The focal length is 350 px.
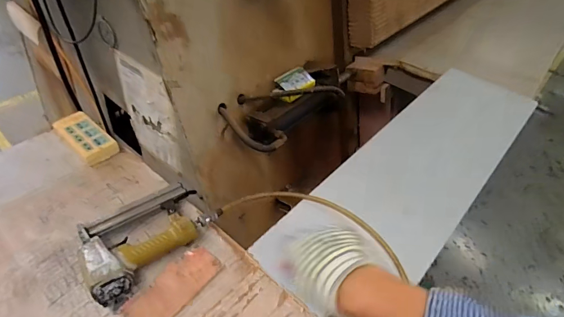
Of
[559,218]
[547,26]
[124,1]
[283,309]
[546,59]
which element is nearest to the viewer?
[283,309]

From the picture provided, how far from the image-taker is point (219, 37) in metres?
0.875

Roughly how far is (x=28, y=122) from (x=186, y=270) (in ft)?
6.933

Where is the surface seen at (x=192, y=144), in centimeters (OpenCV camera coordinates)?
(-22.8, -3.5, 89.6)

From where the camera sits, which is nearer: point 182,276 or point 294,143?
point 182,276

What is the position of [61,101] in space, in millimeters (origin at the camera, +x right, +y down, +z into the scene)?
(-902, -234, 1442)

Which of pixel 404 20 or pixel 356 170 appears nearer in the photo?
pixel 356 170

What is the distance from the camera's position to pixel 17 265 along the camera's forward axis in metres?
0.634

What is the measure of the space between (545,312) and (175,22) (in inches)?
76.39

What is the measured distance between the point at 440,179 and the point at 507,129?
0.358 metres

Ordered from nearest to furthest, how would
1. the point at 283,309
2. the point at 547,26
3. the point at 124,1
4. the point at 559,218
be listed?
the point at 283,309 → the point at 124,1 → the point at 547,26 → the point at 559,218

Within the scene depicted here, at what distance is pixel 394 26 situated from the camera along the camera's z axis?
1366 mm

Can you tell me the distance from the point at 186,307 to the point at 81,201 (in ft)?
1.105

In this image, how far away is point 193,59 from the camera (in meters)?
0.842

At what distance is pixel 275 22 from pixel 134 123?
50.3 cm

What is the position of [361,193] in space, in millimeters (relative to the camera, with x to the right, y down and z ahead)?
(172, 75, 766)

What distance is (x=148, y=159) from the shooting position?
3.589 ft

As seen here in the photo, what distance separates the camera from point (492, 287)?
165.9cm

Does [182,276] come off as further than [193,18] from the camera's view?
No

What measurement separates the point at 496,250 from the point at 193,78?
181.2 cm

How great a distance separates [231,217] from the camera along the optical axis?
110.1 cm

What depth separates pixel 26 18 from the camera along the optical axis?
4.181 feet

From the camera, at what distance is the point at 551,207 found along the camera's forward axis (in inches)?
84.58
